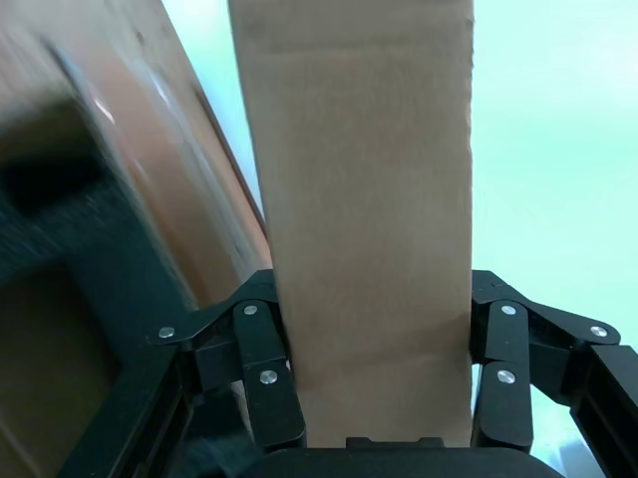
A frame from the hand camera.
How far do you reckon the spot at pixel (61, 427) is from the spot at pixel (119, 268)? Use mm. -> 174mm
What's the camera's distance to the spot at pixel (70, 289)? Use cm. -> 50.9cm
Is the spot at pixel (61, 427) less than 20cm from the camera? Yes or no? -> no
